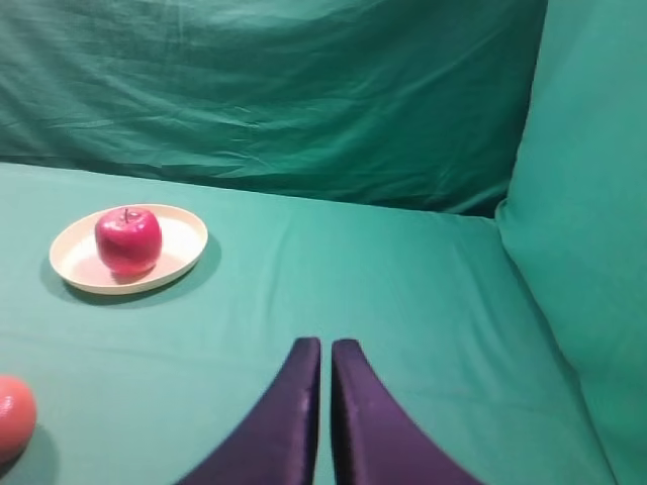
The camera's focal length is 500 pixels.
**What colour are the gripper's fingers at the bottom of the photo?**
Dark purplish black

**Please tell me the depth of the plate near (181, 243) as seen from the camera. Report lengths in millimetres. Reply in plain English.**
About 672 mm.

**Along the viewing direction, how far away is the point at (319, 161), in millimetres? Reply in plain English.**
804 mm, roughly.

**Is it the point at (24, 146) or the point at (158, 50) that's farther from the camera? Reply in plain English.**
The point at (24, 146) sits farther back.

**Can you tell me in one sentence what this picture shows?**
A red apple sits on a pale round plate on a green cloth-covered surface, with another red, rounded object partly in view at the left edge and dark gripper fingers at the bottom.

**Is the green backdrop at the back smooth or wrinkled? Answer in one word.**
Wrinkled

